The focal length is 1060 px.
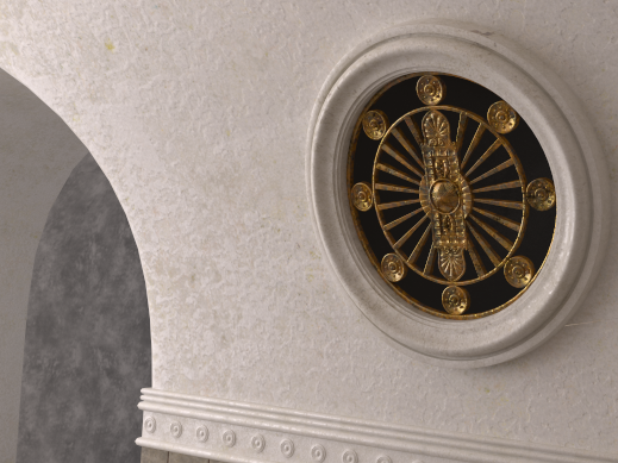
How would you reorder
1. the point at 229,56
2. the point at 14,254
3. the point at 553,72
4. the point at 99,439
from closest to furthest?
the point at 553,72 → the point at 229,56 → the point at 14,254 → the point at 99,439

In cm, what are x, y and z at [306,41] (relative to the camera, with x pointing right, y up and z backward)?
(-1, 70, -390)

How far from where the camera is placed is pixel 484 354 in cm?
365

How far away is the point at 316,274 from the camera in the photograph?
4203 millimetres

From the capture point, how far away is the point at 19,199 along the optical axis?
7272 millimetres

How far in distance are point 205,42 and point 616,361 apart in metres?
2.00

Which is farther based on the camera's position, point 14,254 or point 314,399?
point 14,254

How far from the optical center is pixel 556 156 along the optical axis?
336 centimetres

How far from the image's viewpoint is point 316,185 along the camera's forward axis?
157 inches

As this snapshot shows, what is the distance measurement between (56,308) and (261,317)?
3736mm

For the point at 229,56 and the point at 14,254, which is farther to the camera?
the point at 14,254

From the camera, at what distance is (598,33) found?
126 inches

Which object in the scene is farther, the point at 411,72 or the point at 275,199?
the point at 275,199

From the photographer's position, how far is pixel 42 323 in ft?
25.2

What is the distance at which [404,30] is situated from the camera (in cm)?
355

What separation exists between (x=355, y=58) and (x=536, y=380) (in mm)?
1293

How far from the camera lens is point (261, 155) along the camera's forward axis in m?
4.25

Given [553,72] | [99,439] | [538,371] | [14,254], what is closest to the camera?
[553,72]

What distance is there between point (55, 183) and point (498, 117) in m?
4.54

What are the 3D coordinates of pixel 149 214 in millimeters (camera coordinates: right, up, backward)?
(-707, 74, -4759)

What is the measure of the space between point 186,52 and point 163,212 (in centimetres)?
77

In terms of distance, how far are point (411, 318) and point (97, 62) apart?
184 cm

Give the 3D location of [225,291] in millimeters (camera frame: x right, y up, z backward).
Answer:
(-353, -254, -4530)
